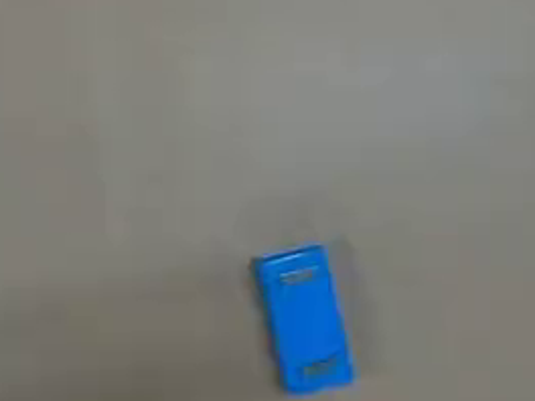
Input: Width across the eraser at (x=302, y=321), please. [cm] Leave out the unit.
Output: 5.7
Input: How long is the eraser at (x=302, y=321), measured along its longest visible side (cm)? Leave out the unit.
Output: 11.0
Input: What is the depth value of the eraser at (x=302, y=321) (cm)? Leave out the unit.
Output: 59.8
